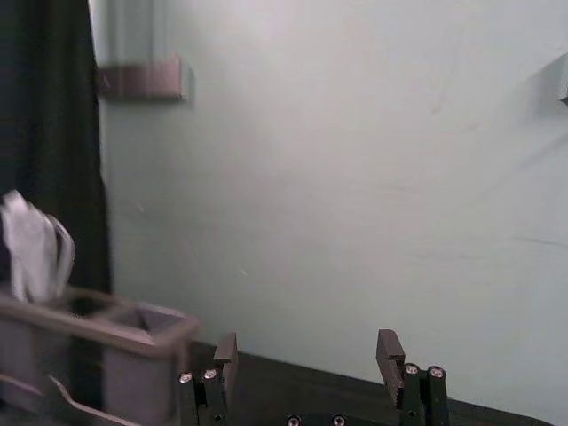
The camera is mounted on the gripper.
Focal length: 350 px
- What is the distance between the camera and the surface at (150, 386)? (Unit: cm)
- About 29.7 centimetres
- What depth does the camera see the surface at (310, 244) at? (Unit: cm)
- About 83.0 centimetres
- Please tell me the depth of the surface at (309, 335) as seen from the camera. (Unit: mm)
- About 859 millimetres
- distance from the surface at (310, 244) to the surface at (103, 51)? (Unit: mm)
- About 765 millimetres
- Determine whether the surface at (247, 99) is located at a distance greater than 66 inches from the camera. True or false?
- False
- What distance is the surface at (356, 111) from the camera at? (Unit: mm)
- About 759 millimetres
